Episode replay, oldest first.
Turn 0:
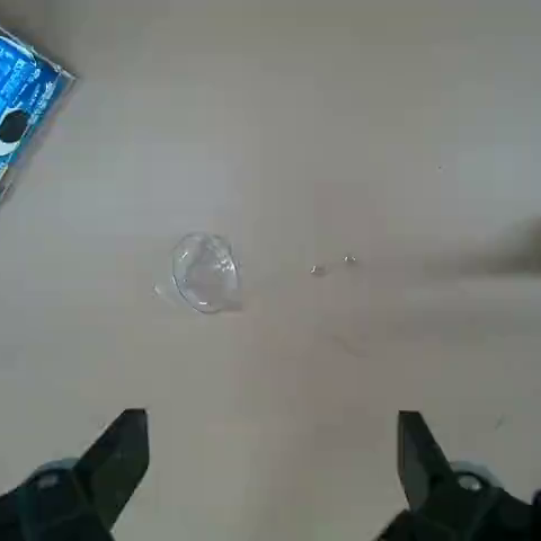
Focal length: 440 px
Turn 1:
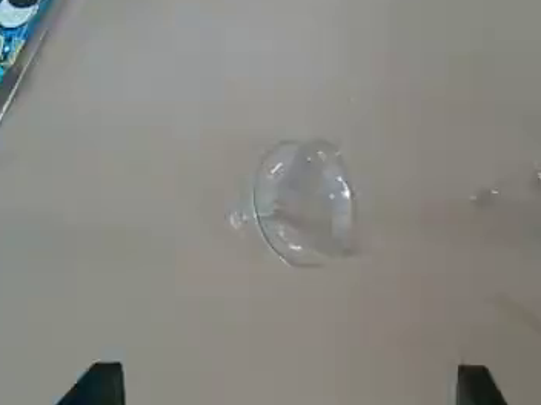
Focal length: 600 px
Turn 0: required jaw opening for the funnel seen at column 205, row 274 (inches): 4.0
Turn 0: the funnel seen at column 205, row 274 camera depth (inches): 25.2
